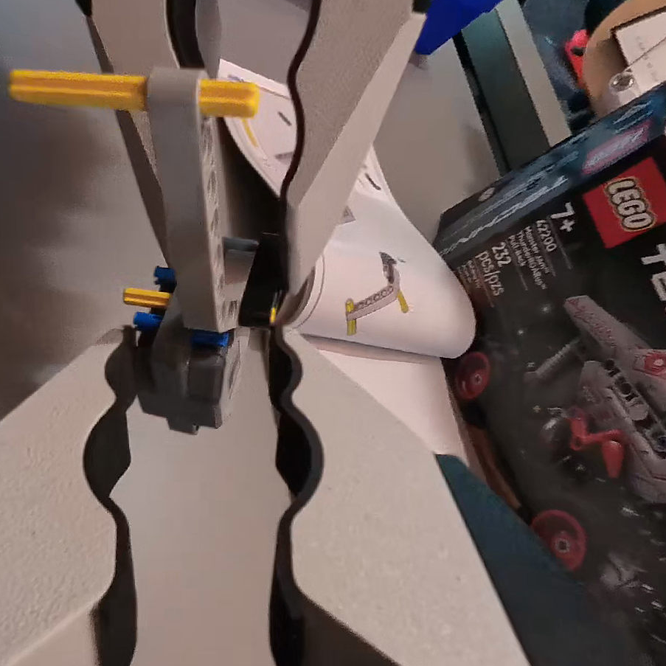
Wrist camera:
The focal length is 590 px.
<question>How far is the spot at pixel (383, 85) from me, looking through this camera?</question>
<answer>about 13.5 centimetres</answer>
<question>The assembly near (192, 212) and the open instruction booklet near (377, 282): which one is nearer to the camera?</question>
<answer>the assembly</answer>
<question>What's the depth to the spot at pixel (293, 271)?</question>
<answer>about 15.2 centimetres</answer>
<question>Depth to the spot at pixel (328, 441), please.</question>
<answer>about 9.6 centimetres</answer>
